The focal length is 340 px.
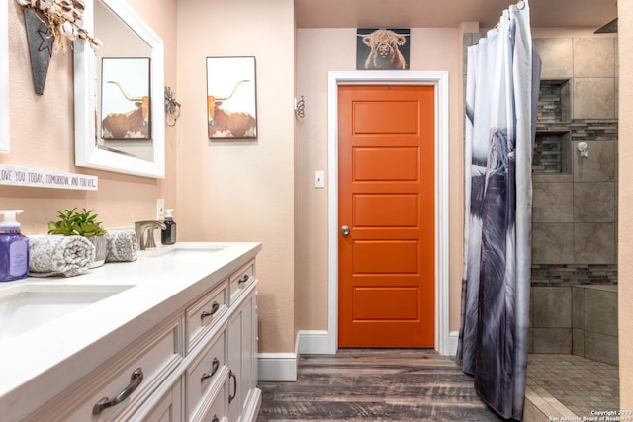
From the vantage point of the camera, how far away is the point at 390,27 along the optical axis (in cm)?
237

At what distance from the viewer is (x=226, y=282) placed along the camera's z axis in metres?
1.16

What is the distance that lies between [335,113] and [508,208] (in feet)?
4.28

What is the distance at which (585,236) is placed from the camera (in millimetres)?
2342

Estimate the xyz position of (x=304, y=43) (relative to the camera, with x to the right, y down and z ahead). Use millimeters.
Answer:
(-88, -1192, 2398)

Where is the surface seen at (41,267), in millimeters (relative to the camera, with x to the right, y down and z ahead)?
(-715, 146, 873)

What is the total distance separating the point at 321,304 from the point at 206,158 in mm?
1289

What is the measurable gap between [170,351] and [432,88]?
7.80 feet

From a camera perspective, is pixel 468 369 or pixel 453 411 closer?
pixel 453 411

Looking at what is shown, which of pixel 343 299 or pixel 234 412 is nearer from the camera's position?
pixel 234 412

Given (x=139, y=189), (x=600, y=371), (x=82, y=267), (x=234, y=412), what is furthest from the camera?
(x=600, y=371)

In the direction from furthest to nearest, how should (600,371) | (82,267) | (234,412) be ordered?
(600,371)
(234,412)
(82,267)

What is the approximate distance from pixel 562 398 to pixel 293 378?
1.38m

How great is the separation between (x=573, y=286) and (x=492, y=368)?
115 centimetres

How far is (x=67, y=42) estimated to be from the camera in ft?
3.76

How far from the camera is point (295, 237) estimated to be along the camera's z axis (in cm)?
217

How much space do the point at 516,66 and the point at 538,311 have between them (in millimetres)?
1671

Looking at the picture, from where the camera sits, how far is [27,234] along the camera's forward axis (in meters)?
0.99

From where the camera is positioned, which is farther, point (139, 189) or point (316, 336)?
point (316, 336)

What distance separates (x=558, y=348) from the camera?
2.29 m

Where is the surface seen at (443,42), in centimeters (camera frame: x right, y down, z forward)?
(90, -120, 238)

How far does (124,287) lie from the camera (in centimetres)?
77

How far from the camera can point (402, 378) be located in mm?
2057
